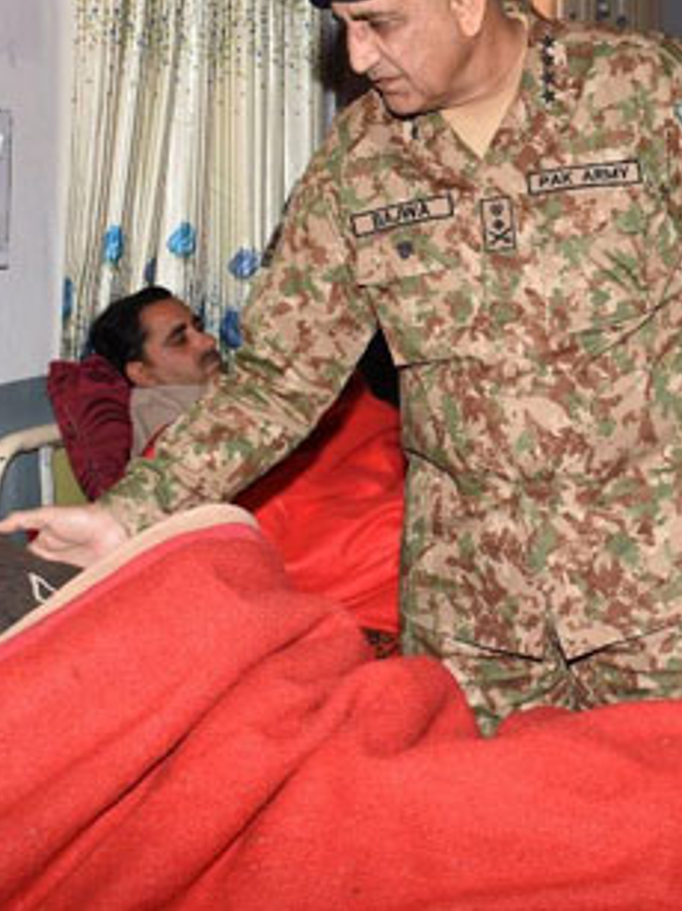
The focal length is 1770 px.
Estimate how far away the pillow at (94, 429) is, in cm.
308.8
